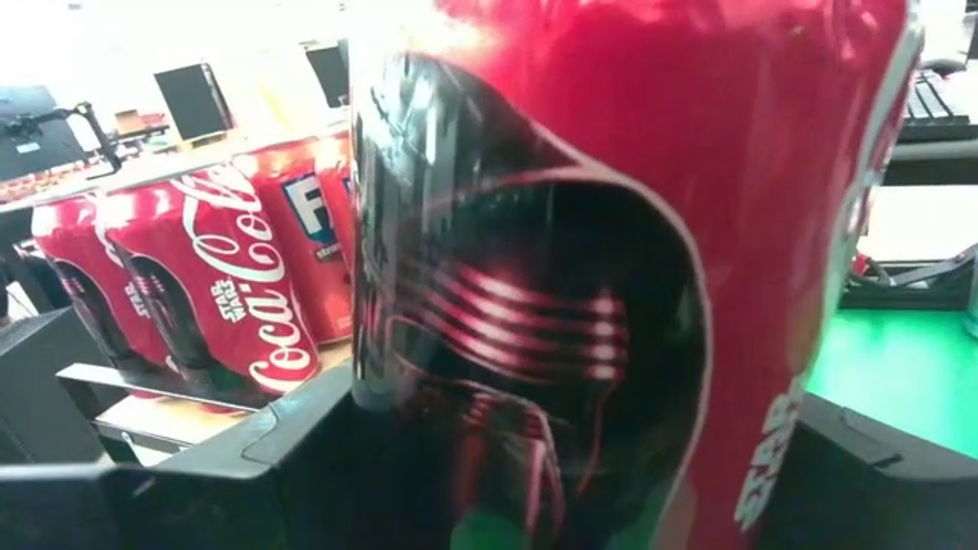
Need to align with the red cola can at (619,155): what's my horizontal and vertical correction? Jog 2 mm to the right and 50 mm up.
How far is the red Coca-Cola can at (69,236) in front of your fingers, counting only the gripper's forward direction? It's 131 mm.
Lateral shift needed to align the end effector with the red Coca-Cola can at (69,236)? Approximately 215 mm to the left.
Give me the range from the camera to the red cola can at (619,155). It's roughly 48 mm from the lens.
